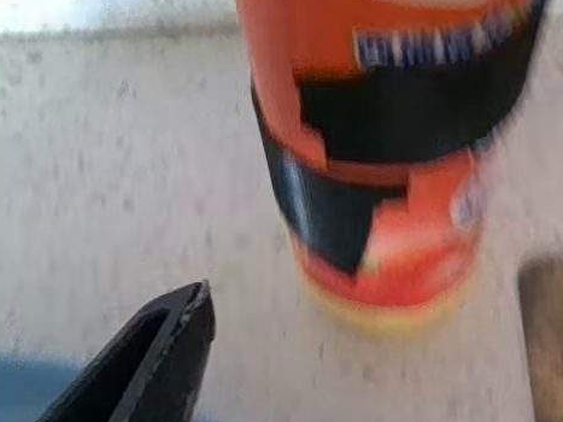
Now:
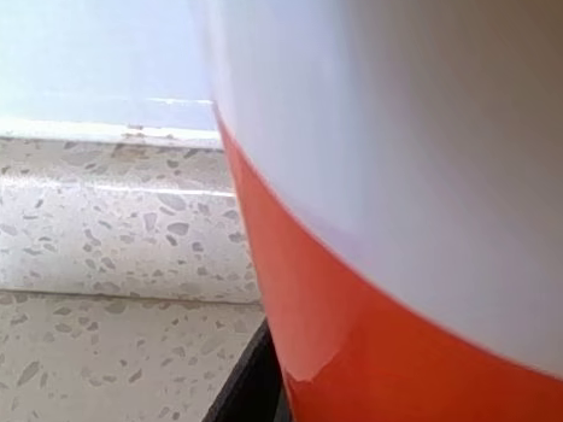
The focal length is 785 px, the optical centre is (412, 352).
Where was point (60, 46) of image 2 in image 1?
out of view
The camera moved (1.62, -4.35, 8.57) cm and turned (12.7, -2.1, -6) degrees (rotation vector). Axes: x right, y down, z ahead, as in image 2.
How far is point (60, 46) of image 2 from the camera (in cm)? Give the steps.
In image 1: out of view, so can't triangulate
Depth ≈ 17.5 cm
